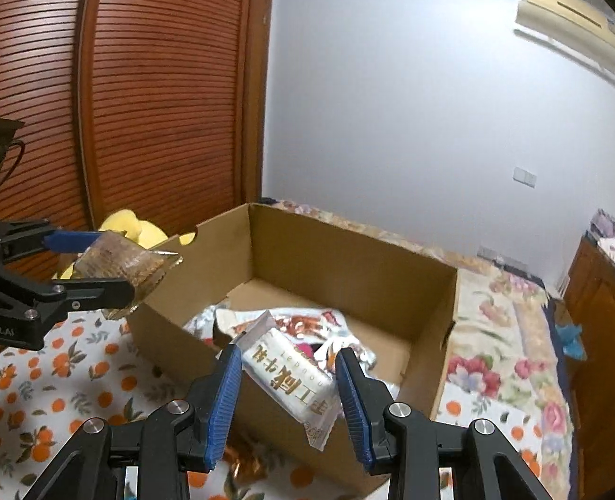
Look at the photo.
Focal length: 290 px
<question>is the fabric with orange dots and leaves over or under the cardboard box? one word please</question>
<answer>under</answer>
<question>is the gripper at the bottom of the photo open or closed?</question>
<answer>partly open, packet between its fingers</answer>
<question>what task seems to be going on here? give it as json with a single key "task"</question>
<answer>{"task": "moving packets into or out of a cardboard box"}</answer>
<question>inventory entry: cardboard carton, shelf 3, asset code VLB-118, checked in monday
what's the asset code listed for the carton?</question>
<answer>VLB-118</answer>
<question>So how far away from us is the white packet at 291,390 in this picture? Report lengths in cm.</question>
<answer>10.5 centimetres</answer>
